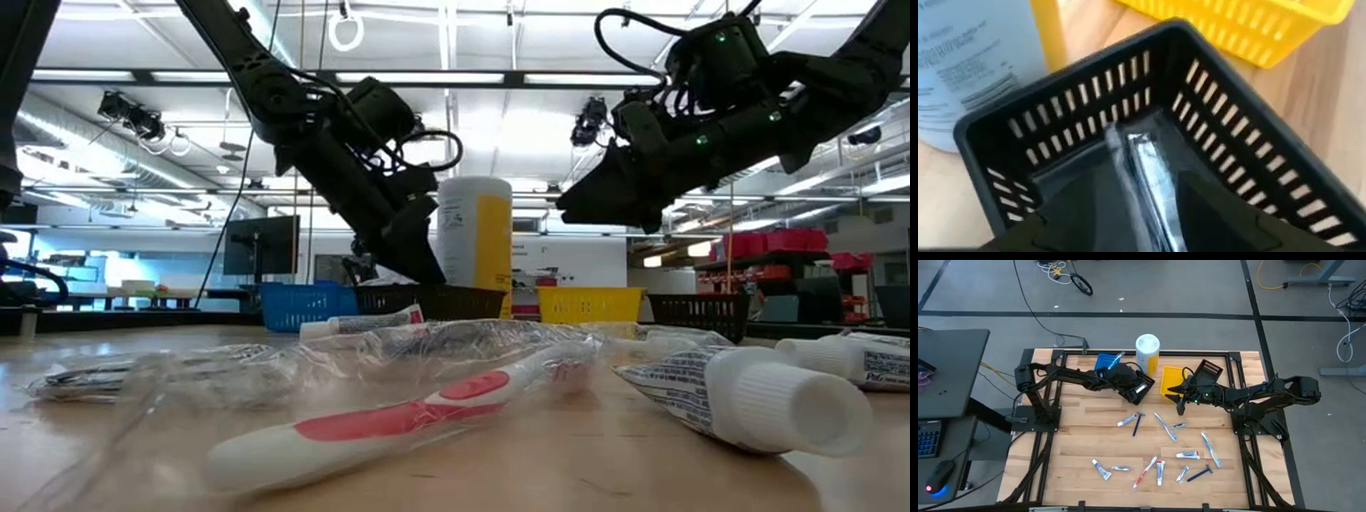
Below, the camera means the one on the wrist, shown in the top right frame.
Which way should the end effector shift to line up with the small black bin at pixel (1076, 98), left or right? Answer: Hmm, left.
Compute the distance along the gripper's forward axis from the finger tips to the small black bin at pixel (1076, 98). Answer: I'd say 5.1 centimetres.
